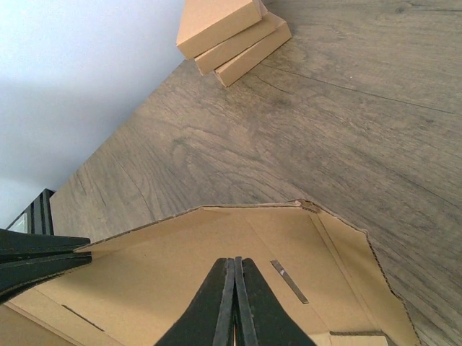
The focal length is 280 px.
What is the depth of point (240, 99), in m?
0.439
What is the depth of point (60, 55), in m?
0.556
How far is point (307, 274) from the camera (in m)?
0.156
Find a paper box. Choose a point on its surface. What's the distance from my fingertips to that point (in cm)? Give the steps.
Where the fingertips would meet: at (234, 274), depth ~ 9.5 cm
Paper box: at (221, 53), depth ~ 44.0 cm
Forward = object depth - fingertip depth = 44.0 - 9.5 = 34.5 cm
Right of the fingertips ~ -1.4 cm
Down from the fingertips ~ -22.2 cm
Straight-line distance = sqrt(forward**2 + right**2 + down**2) = sqrt(34.5**2 + (-1.4)**2 + (-22.2)**2) = 41.0 cm
